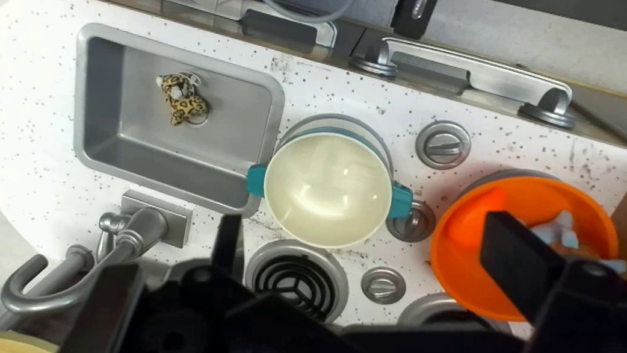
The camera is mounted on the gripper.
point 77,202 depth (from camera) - 0.62 metres
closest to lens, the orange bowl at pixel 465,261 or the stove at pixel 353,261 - the orange bowl
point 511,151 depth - 0.46 metres
